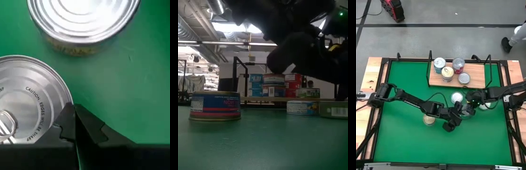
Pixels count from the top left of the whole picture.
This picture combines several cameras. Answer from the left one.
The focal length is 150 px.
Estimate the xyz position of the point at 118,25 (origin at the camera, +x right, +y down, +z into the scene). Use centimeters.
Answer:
(2.0, -3.6, 9.7)

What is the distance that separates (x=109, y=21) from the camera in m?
0.098

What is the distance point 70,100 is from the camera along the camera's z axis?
11.0 cm

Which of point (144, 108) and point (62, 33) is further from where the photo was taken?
point (144, 108)

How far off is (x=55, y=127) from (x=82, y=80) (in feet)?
0.221

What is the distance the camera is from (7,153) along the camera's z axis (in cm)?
3.3

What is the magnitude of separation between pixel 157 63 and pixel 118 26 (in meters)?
0.058

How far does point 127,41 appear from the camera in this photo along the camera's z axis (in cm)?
13.4

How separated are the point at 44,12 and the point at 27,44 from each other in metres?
0.041

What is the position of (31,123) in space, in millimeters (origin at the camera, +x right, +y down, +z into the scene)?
(-38, 28, 104)

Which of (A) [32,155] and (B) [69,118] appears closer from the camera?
(A) [32,155]

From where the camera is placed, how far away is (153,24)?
13.6cm

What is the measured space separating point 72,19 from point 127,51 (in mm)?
57

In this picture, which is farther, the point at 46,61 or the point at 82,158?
the point at 46,61

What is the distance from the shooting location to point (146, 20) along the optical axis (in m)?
0.135

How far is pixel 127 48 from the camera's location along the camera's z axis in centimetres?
13.4

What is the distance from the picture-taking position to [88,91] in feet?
0.430
